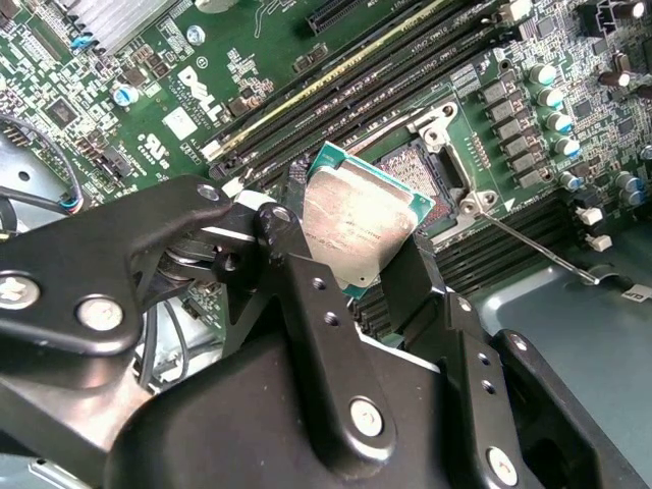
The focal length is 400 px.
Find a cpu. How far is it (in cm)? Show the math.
Location: (359, 218)
Edges: (304, 198), (397, 250)
Span in pixels = √((397 - 304)² + (250 - 198)²) = 107 px
Physical span ≈ 4.0 cm
Depth = focal length × physical span / span in pixels = 400 × 4.0 / 107 = 15.0 cm
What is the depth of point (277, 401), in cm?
6.6
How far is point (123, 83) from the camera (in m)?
0.190
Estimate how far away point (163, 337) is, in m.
0.287
